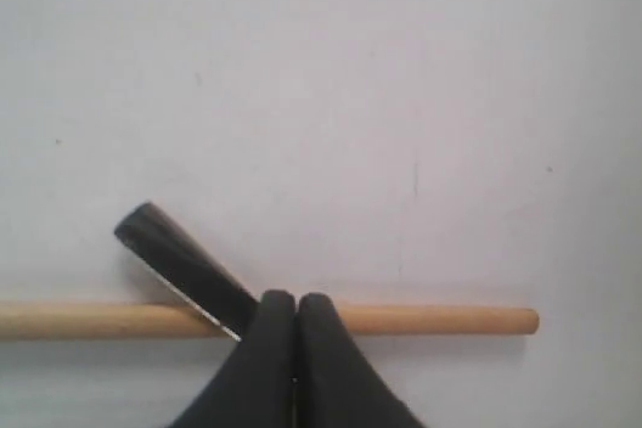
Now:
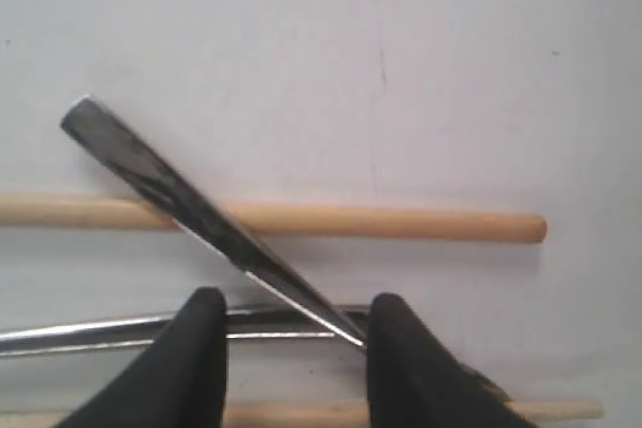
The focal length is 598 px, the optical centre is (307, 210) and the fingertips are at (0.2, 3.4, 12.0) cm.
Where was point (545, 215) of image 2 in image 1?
[538, 310]
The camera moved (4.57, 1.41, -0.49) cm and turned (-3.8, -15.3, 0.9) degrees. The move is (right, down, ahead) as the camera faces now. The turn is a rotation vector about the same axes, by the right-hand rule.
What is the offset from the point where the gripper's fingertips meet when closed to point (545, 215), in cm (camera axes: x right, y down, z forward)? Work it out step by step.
In image 1: (538, 310)
Lens distortion: small
Corrected for the turn = (538, 310) rotated by (3.8, 15.3, -0.9) degrees = (746, 276)
Shift in x = 746 - 545 = 201 px
Pixels from centre = 746 - 307 = 439 px
Depth = (focal length * move right - pixels from centre * move ahead) / shift = (598 * 4.57 - 439 * (-0.49)) / 201 = (2732.86 - (-215.11)) / 201 = 2947.97 / 201 = 14.7 cm
Right of the camera = (x - centre x) * depth / focal length = (545 - 307) * 14.7 / 598 = 5.9 cm
Down from the camera = (y - centre y) * depth / focal length = (215 - 210) * 14.7 / 598 = 0.1 cm
From the fingertips = (right, down, depth) - fingertips = (5.9, 0.1, 14.7) - (0.2, 3.4, 12.0) = (5.7, -3.3, 2.7) cm
Would closing now pinch that exact spot? no
